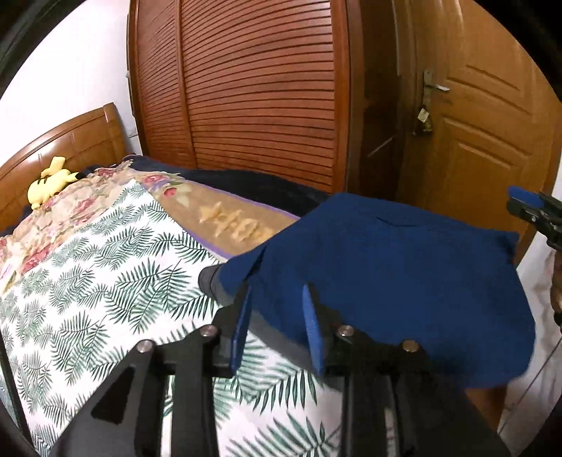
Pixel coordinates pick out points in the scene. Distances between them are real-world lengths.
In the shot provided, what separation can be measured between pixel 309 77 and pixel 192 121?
0.573 m

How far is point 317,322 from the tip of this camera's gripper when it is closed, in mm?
45

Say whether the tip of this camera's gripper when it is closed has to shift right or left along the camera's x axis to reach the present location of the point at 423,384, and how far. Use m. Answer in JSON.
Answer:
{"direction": "right", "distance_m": 0.049}

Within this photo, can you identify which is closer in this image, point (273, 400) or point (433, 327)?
point (433, 327)

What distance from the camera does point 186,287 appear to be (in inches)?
14.50

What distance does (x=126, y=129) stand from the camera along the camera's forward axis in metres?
1.346

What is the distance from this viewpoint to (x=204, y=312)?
32.6 centimetres

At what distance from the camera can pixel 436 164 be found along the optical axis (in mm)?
757

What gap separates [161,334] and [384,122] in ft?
2.669

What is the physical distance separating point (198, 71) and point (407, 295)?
901 millimetres

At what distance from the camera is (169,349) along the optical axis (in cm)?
6.8

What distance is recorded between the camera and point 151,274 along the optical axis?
0.386 meters

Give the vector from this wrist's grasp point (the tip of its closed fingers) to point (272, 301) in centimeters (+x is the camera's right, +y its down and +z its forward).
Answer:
(-0.6, 3.1, 7.5)

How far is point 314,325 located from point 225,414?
227mm

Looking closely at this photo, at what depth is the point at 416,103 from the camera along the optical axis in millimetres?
659

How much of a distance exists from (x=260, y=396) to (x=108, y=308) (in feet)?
1.133

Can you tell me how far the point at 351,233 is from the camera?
0.268 m

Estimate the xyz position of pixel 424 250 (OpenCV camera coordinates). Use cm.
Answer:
(18.3, 2.0, 22.6)

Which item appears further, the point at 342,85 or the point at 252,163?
the point at 252,163

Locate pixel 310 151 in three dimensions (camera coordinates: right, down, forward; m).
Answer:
(0.084, -0.219, 0.537)

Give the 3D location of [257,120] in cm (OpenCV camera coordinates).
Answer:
(-6.3, -34.2, 58.3)

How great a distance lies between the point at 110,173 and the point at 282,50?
1280 millimetres

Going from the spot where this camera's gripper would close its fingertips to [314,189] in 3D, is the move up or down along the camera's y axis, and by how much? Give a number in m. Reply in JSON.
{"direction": "up", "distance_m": 0.145}

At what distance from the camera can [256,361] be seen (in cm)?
25.5

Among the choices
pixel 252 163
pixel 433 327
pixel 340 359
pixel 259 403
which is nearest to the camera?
pixel 340 359

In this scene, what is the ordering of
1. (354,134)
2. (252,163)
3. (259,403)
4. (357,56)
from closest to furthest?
(259,403), (357,56), (354,134), (252,163)

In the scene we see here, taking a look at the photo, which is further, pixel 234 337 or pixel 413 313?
pixel 413 313
